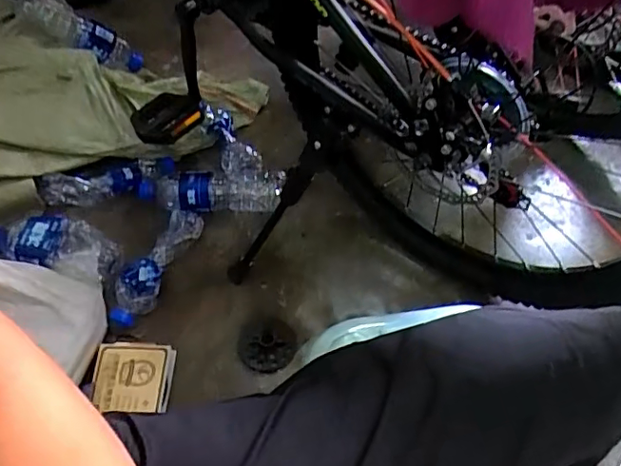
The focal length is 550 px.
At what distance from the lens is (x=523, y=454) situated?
1.298ft

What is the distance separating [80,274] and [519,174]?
73.3 cm

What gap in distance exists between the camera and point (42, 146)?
2.850ft

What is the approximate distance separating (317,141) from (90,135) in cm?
41.9

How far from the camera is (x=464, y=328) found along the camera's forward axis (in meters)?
0.433

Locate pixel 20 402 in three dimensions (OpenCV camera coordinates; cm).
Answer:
(-12.7, 7.4, 23.8)

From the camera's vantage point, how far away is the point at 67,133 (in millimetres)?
884

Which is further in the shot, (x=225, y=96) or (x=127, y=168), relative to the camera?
(x=225, y=96)

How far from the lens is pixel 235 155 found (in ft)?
3.095

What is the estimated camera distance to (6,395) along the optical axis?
233 millimetres

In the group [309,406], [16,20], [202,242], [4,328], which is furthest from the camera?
[16,20]

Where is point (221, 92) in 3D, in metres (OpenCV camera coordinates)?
(-0.165, -0.259, 1.005)

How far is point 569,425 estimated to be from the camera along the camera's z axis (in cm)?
40.9

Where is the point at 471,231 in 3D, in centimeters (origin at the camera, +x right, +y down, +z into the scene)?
(25.6, -0.2, 86.7)

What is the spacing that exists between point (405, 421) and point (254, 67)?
2.986 ft

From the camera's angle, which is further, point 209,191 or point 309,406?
point 209,191

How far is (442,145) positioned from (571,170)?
0.529 m

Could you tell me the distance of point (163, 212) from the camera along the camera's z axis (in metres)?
0.871

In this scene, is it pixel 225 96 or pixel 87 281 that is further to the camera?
pixel 225 96

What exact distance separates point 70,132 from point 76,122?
0.025 meters

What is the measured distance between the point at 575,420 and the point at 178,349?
0.505m

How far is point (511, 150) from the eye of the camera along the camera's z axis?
24.30 inches

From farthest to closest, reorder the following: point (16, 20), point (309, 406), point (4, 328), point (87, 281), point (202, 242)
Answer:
point (16, 20) > point (202, 242) > point (87, 281) > point (309, 406) > point (4, 328)
